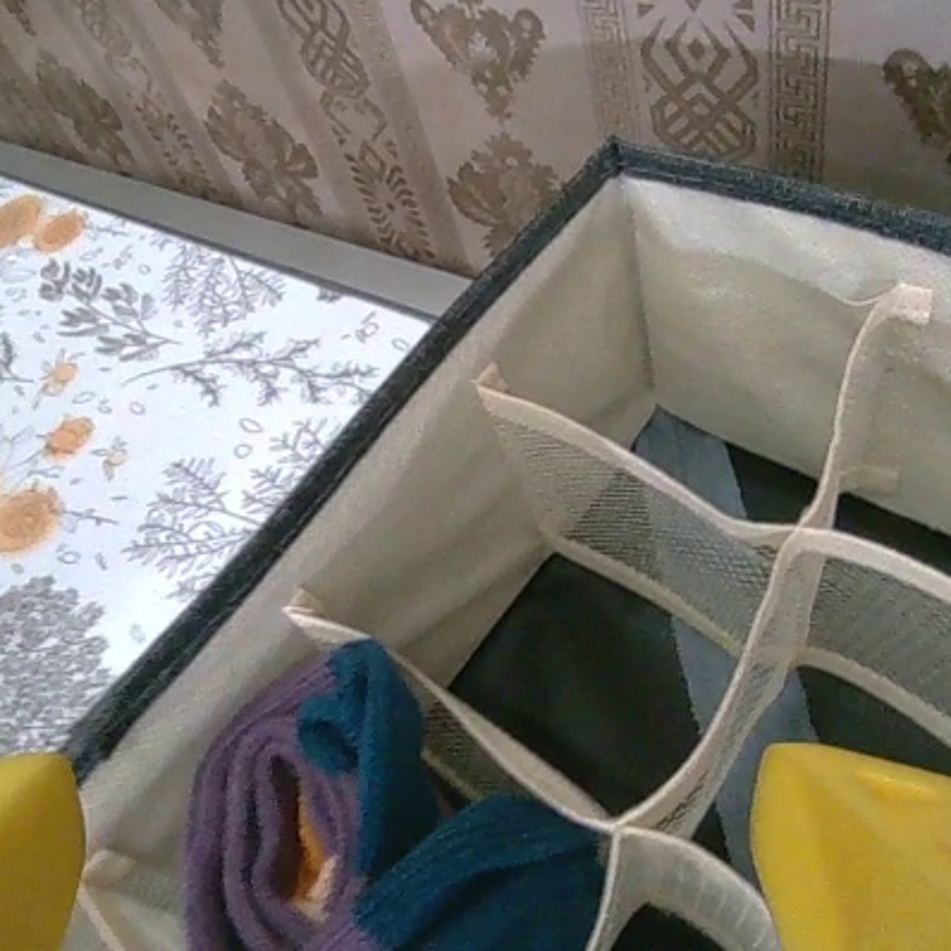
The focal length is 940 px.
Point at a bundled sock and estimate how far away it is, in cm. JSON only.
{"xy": [338, 892], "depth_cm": 15.3}
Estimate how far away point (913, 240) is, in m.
0.179
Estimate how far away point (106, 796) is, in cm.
17.1
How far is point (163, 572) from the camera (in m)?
0.324
